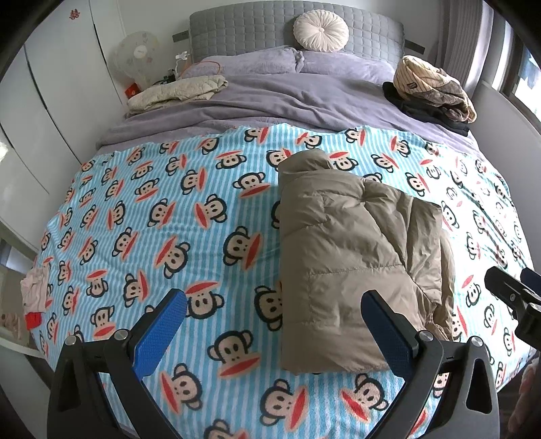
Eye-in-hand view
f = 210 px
### What's the depth to the surface at <432, 154>? Reply in plain English.
I'd estimate 49.4 centimetres.

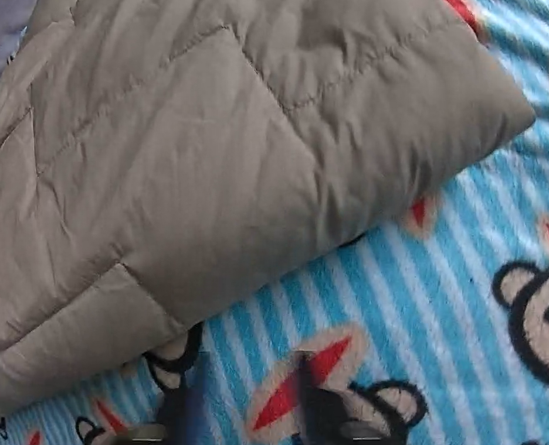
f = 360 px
### What's the depth to the surface at <544, 309>? Reply in plain English.
I'd estimate 13.1 centimetres.

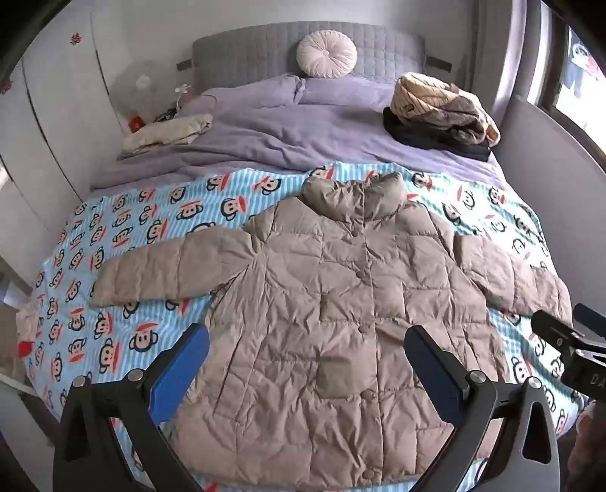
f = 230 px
### What's the depth to the surface at <478, 144>? Reply in plain English.
I'd estimate 64.6 centimetres.

